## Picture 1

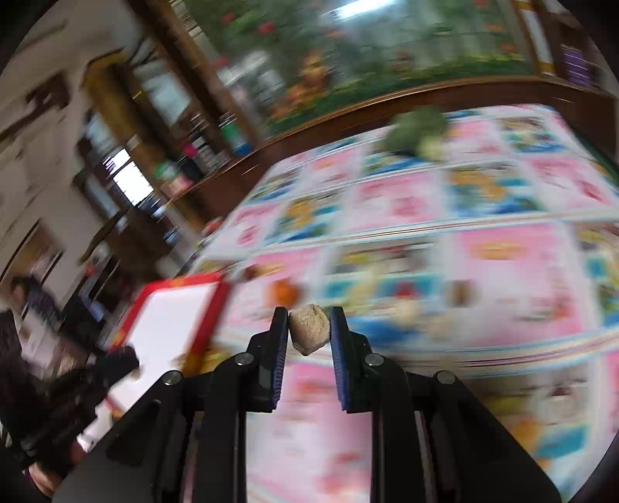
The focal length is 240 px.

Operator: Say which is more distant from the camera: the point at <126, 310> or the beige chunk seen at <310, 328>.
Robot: point at <126, 310>
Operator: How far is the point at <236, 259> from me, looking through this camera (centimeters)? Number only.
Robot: 40.4
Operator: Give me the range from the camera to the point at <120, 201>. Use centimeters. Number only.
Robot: 275.9
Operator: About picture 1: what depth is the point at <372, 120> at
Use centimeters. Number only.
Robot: 105.8
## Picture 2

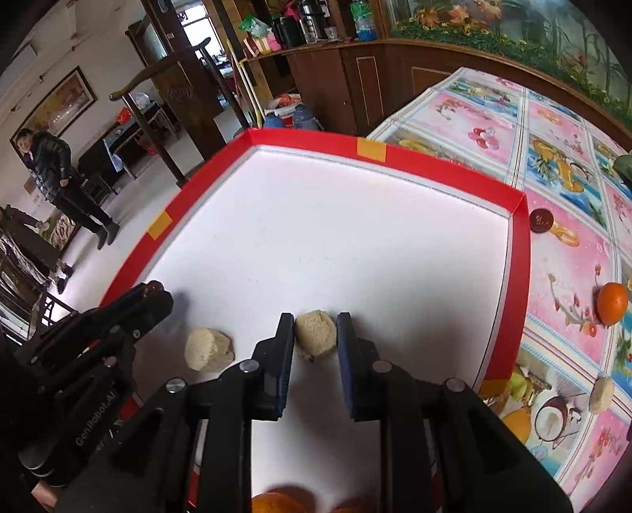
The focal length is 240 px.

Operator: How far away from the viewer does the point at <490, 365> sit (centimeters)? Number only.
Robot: 9.3
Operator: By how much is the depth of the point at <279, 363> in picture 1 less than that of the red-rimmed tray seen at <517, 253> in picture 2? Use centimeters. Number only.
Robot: 2.8
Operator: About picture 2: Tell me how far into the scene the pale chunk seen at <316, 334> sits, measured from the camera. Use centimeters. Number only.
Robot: 11.2
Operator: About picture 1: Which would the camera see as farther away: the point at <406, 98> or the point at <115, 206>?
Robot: point at <115, 206>
